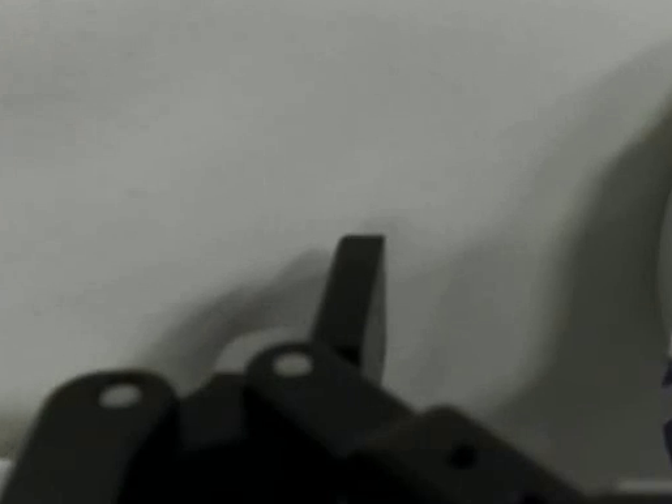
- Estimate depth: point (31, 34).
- Roughly 0.130 m.
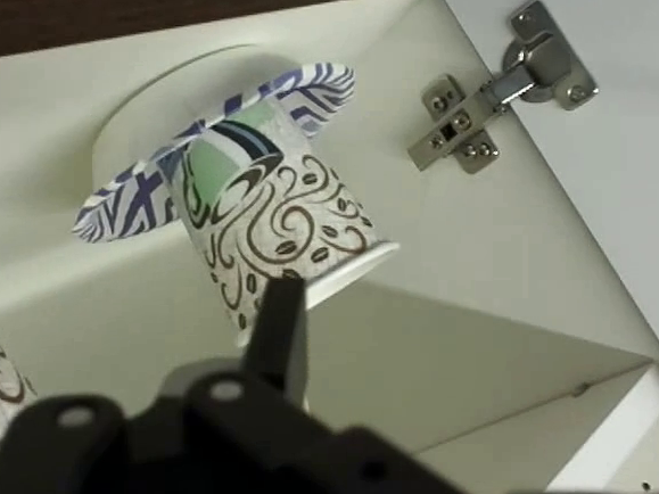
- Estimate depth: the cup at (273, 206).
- Roughly 0.354 m.
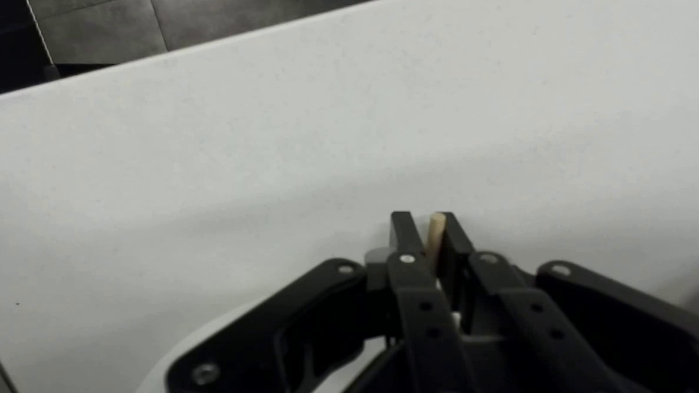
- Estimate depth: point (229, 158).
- Roughly 0.179 m.
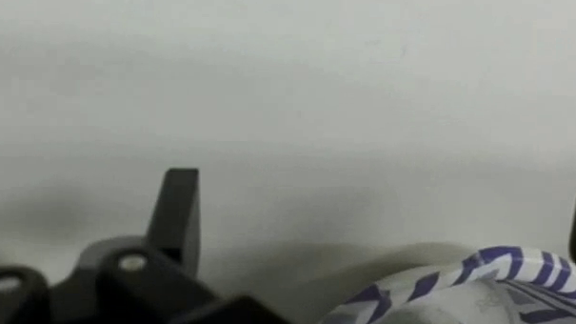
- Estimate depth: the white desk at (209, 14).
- Roughly 0.198 m.
